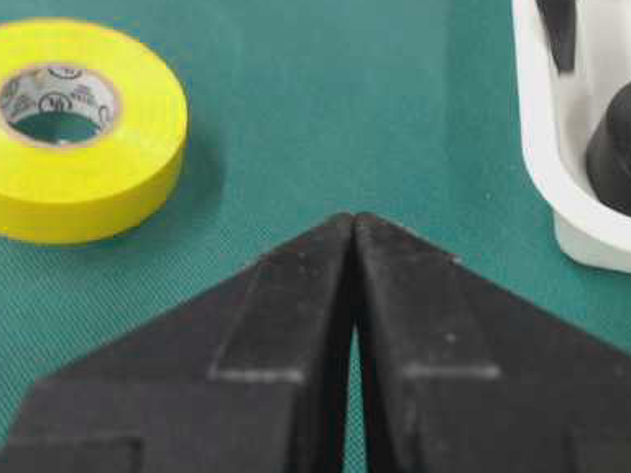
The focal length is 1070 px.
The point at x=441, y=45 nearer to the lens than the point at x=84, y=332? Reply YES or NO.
NO.
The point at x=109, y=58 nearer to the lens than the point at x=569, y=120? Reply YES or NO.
YES.
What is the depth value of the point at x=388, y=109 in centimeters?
36.0
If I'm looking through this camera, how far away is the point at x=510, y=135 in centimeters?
36.2
